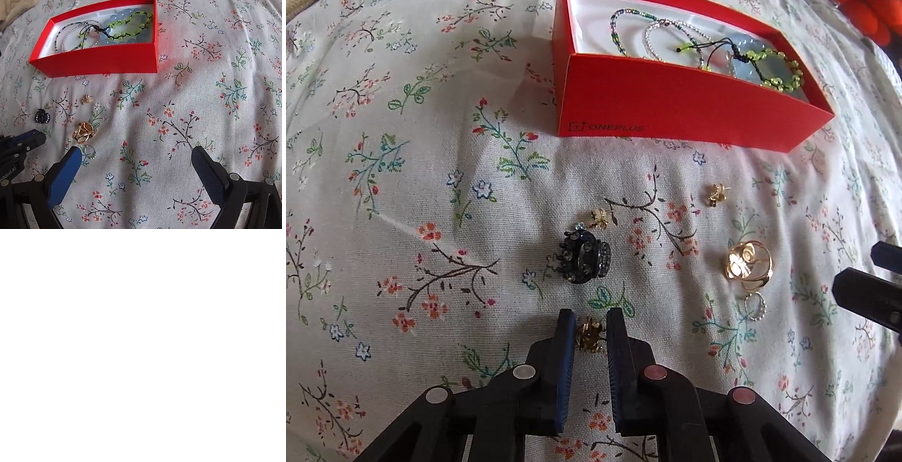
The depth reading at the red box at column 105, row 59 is 0.147 meters.
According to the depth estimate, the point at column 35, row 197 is 0.047 meters from the camera.
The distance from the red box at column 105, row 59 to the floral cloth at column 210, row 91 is 0.126 meters.
